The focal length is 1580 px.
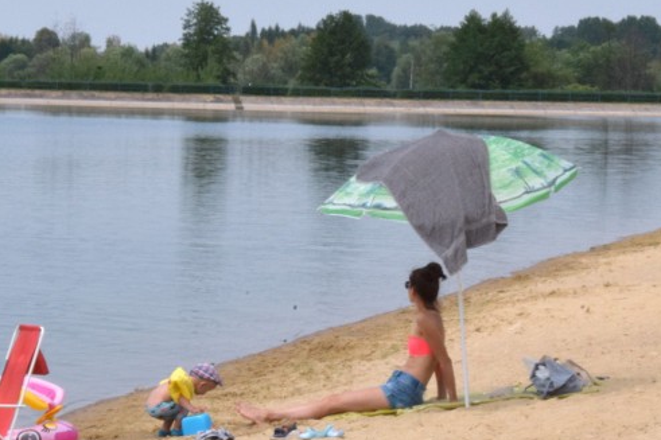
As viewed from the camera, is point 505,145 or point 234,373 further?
point 234,373

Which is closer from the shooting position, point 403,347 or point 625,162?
point 403,347

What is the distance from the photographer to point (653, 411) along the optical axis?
1029 centimetres

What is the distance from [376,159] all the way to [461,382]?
8.48 feet

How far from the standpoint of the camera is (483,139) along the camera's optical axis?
38.0 ft

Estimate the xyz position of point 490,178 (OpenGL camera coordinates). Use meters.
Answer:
(1.12, 0.29, -11.11)

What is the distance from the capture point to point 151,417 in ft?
42.0

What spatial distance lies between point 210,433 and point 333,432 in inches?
37.1

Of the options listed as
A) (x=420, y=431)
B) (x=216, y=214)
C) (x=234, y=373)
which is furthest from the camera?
(x=216, y=214)

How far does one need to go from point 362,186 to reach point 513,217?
22857mm

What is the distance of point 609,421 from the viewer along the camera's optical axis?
1010cm

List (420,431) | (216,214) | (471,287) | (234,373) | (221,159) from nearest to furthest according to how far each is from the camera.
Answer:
(420,431) → (234,373) → (471,287) → (216,214) → (221,159)

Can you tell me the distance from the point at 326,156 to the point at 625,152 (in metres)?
15.3

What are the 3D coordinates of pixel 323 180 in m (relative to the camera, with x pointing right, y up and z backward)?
(-0.19, 1.09, -44.11)

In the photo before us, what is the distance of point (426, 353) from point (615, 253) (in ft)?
46.1

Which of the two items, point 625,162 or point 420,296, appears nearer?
point 420,296

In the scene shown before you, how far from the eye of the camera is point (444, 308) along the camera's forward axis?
60.8 ft

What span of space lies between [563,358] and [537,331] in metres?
1.76

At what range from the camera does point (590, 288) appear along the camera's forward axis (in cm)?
1838

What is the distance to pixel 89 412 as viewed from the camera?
13.8m

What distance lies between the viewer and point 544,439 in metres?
9.85

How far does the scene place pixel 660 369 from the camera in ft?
39.1

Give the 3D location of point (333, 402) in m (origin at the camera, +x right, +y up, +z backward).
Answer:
(0.02, -1.33, -11.44)
